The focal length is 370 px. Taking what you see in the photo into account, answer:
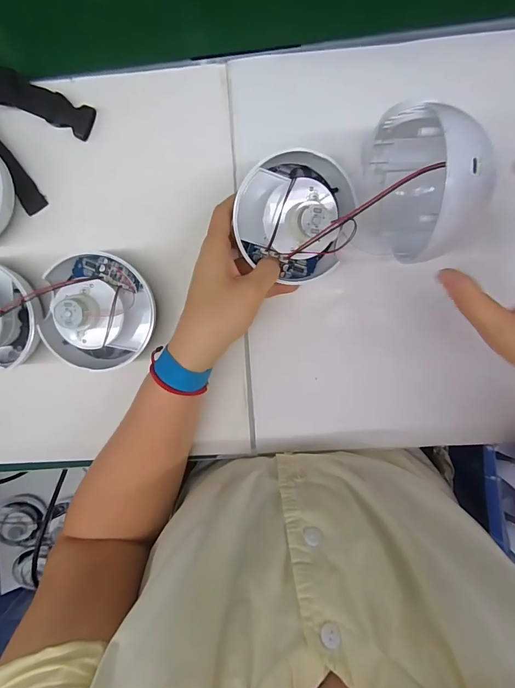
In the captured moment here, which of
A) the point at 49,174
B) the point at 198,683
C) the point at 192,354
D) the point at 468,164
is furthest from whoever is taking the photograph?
the point at 49,174

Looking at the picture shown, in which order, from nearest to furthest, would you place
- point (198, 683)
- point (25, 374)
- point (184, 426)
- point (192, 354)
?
point (198, 683)
point (192, 354)
point (184, 426)
point (25, 374)

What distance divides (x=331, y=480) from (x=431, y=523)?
0.241 feet

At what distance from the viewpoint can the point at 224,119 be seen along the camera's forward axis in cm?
34.5

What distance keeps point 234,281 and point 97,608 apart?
0.256m

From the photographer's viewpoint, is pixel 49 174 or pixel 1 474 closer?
pixel 49 174

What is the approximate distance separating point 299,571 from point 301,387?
0.642ft

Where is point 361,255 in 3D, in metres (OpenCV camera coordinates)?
(0.104, -0.089, 0.369)

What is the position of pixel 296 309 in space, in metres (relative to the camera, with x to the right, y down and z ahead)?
(0.041, -0.037, 0.391)

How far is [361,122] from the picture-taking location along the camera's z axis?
1.139ft

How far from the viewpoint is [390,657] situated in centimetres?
19.4

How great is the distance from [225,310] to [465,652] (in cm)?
24.4

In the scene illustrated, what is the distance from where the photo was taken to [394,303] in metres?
0.371

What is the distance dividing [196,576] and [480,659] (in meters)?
0.153

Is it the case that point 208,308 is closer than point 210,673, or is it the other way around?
point 210,673

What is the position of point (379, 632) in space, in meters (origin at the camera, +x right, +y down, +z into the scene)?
(0.067, 0.158, 0.203)

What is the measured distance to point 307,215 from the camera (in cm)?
28.3

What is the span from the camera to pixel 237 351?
377 mm

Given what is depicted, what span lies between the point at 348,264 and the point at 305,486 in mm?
219

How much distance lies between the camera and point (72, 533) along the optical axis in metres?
0.335

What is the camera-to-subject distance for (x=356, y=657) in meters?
0.197

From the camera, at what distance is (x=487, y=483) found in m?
0.534
